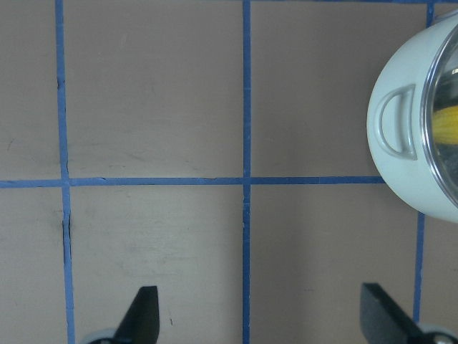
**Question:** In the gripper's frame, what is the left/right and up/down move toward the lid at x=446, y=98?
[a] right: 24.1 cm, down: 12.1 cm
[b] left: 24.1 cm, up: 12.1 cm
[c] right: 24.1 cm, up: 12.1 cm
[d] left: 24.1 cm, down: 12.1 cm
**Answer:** [c] right: 24.1 cm, up: 12.1 cm

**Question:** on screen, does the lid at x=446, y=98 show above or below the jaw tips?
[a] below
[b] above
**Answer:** [b] above

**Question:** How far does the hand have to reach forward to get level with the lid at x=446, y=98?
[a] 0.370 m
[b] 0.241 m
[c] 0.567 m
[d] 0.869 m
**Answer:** [b] 0.241 m

